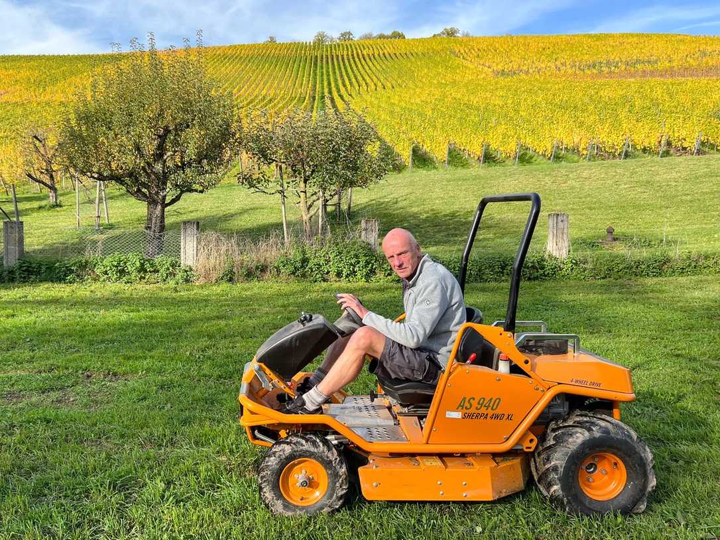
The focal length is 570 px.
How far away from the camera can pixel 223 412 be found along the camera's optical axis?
492 centimetres

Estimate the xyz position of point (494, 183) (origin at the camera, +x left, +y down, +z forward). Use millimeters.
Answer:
(-6301, -4045, 26609)

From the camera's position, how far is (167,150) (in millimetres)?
13805

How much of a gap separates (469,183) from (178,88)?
16.8 m

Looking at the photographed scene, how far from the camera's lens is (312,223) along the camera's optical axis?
1706 centimetres

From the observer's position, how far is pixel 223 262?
11820 mm

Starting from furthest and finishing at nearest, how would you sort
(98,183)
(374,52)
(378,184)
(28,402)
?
1. (374,52)
2. (378,184)
3. (98,183)
4. (28,402)

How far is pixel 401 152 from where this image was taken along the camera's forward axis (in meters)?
33.2

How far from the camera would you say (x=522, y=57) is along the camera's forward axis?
193 feet

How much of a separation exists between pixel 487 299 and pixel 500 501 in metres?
6.44

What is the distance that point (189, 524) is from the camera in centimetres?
325

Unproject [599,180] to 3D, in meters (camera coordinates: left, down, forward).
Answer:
(-10.95, -4.09, 25.91)

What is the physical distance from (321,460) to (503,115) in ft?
114

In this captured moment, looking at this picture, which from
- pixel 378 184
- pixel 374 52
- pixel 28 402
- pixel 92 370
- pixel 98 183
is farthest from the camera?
pixel 374 52

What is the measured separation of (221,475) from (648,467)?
106 inches

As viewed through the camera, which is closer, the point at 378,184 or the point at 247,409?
the point at 247,409

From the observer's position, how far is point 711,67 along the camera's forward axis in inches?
1838

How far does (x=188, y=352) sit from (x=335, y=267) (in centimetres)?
556

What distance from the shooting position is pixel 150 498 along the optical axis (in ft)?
11.5

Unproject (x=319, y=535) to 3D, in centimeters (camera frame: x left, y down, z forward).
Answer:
(22, 149, 318)

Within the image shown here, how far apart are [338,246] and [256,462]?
8.41 m

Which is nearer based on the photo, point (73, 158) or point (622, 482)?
point (622, 482)

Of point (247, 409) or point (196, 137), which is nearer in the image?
point (247, 409)
